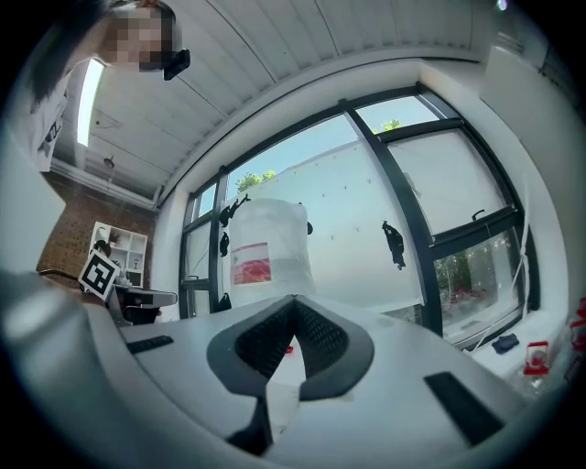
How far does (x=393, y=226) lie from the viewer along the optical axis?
73.7 cm

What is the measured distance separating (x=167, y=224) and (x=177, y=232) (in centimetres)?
21.1

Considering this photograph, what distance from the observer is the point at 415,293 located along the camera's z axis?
591 millimetres

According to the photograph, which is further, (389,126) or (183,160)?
(183,160)

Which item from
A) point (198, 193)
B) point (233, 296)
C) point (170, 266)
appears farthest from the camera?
point (198, 193)

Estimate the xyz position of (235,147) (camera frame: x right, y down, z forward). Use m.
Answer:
(-0.753, -1.054, 1.543)

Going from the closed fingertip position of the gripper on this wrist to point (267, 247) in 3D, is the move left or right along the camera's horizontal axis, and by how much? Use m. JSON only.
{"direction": "left", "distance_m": 0.063}

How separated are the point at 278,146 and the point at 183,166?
5.191 ft

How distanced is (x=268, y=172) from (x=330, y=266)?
3.706ft

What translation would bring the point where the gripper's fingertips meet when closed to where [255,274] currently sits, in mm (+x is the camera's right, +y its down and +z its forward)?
(-94, 59, 230)

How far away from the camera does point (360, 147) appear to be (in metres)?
0.963

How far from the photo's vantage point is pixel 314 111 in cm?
120.8

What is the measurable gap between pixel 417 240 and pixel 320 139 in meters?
1.185

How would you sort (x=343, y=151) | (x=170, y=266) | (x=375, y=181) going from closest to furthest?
1. (x=375, y=181)
2. (x=343, y=151)
3. (x=170, y=266)

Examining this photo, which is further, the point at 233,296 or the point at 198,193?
the point at 198,193

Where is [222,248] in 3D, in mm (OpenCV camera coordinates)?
(-766, 197, 1377)

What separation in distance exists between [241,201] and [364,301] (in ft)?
4.783

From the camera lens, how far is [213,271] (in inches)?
50.73

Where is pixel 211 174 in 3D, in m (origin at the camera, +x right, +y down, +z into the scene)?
(-1.305, -0.871, 1.888)

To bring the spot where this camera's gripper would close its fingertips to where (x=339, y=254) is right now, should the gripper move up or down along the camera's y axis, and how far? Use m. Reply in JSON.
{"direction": "down", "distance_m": 0.101}

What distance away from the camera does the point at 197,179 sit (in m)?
1.915

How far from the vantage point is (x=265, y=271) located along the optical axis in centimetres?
33.5

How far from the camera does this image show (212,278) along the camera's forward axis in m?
1.263

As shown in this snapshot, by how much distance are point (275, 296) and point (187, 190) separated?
9.078 ft

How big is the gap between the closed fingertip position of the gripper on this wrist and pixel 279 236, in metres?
0.270

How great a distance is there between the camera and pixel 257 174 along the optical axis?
1.495m
